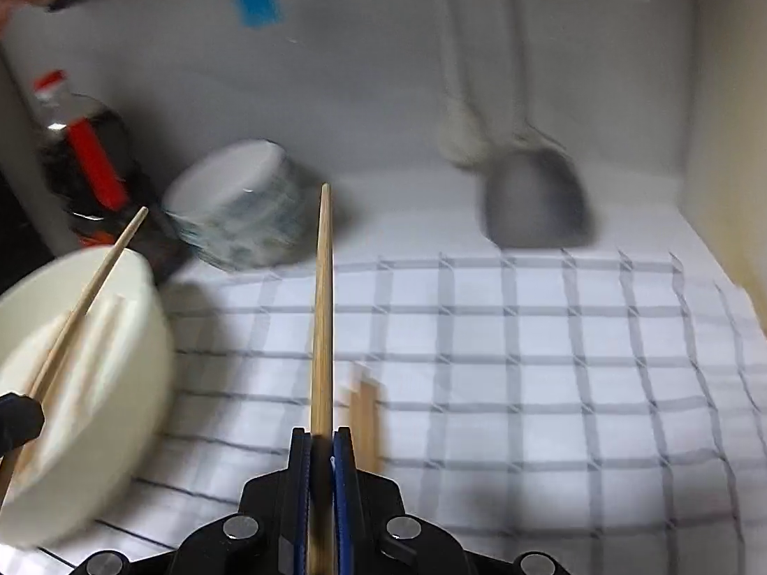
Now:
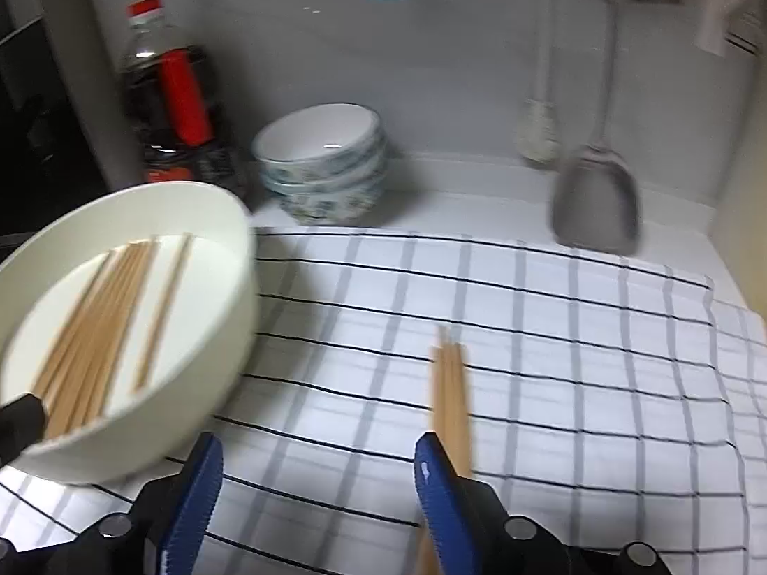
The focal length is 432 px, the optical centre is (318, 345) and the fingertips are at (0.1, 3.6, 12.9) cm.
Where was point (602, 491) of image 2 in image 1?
[549, 538]
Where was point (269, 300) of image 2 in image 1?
[188, 357]
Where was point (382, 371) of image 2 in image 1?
[293, 420]
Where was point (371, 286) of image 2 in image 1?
[285, 329]
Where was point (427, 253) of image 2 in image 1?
[342, 287]
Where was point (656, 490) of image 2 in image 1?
[619, 528]
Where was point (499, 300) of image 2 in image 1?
[422, 324]
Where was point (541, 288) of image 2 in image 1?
[471, 303]
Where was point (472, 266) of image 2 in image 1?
[393, 292]
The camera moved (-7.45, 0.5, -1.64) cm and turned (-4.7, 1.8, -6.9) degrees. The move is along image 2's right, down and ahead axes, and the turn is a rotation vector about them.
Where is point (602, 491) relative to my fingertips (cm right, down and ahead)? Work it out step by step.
Match in image 1: (549, 538)
Lens distortion: too large to triangulate
Depth ~ 21.2 cm
Right of the camera ~ 17.5 cm
Down from the camera ~ 9.0 cm
From the fingertips = (right, down, depth) - fingertips = (17.5, 9.0, 21.2) - (0.1, 3.6, 12.9) = (17.4, 5.4, 8.3) cm
Between the fingers? no
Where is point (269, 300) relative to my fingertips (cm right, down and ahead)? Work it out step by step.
Match in image 1: (188, 357)
Lens distortion: small
Corrected for the turn = (188, 357) rotated by (4.7, -1.8, 6.9) degrees = (174, 305)
Parallax in x = 174 - 269 = -95 px
Pixels from centre = 174 - 318 = -144 px
Depth = (focal length * move right - pixels from centre * move ahead) / parallax = (432 * (-7.45) - (-144) * (-1.64)) / (-95) = (-3218.4 - 236.16) / (-95) = -3454.56 / (-95) = 36.4 cm
Right of the camera = (x - centre x) * depth / focal length = (269 - 318) * 36.4 / 432 = -4.1 cm
Down from the camera = (y - centre y) * depth / focal length = (300 - 345) * 36.4 / 432 = -3.8 cm
From the fingertips = (right, down, depth) - fingertips = (-4.1, -3.8, 36.4) - (0.1, 3.6, 12.9) = (-4.2, -7.4, 23.5) cm
Between the fingers? no
